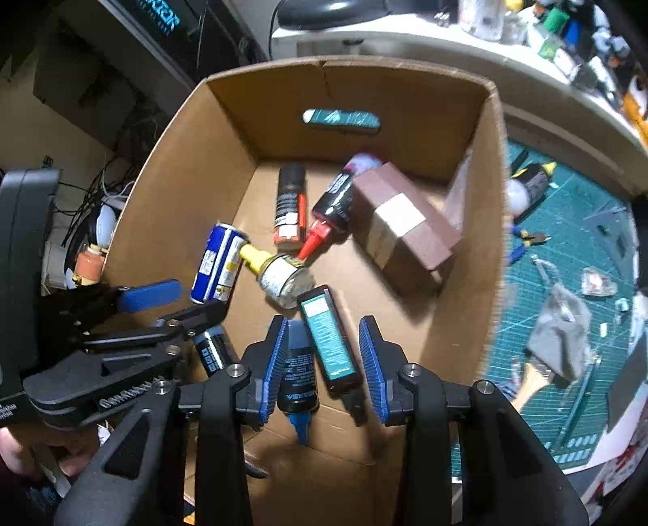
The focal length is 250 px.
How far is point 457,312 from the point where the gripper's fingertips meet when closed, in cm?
8.8

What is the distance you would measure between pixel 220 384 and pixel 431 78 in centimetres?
21.8

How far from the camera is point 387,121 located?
0.656 feet

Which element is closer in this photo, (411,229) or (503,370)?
(411,229)

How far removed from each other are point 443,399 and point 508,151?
13.76 inches

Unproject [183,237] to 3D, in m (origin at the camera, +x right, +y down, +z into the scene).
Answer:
(-0.148, -0.025, 0.238)

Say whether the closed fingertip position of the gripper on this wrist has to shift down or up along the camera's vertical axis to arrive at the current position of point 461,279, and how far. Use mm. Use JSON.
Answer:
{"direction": "up", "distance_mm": 23}

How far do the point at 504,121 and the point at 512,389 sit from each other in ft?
1.198

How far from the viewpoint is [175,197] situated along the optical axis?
213 mm

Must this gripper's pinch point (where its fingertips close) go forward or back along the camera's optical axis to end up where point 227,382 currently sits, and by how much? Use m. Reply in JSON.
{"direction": "back", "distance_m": 0.058}

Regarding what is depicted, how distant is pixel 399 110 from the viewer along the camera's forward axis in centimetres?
18.1

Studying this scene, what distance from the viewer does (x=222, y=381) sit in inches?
2.82

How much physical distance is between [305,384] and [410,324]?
11.6cm

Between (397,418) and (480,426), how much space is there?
26mm

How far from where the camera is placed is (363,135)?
0.229 m

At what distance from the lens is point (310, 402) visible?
0.692ft

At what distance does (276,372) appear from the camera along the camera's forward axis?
3.50 inches

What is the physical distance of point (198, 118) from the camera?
205 millimetres

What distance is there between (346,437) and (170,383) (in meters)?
0.221

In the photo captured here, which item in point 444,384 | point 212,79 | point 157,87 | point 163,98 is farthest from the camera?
point 163,98

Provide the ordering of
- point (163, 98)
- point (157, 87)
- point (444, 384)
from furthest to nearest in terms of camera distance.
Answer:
point (163, 98) > point (157, 87) > point (444, 384)

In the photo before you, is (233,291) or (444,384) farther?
(233,291)

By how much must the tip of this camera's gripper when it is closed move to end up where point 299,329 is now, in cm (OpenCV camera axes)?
(-2.3, 2.8, 9.9)

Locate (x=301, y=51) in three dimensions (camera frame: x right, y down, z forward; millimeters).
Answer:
(-33, -325, 286)

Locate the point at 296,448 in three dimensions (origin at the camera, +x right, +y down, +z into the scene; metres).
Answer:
(-0.028, 0.202, 0.212)

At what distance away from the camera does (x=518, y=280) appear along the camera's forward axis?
213mm
